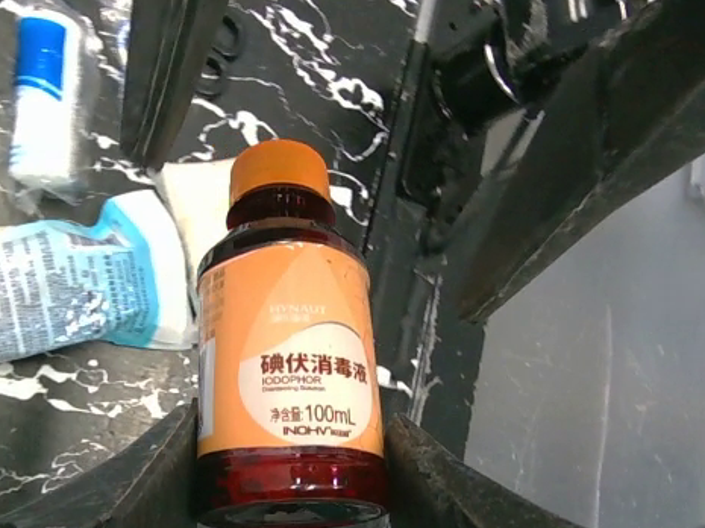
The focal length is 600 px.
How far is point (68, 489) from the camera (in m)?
0.090
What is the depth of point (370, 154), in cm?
41.7
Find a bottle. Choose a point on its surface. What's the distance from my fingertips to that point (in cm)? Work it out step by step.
Where the fingertips would meet: pixel (294, 424), depth ≈ 14.9 cm
Bottle: pixel (290, 424), depth ≈ 11.9 cm
Ahead = object depth − fingertip depth = 11.9 − 14.9 = -3.0 cm
Right of the fingertips ≈ 0.0 cm
Down from the fingertips ≈ -0.4 cm
Straight-line distance = √(ahead² + right² + down²) = √((-3.0)² + 0.0² + (-0.4)²) = 3.0 cm
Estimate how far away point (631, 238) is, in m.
0.564
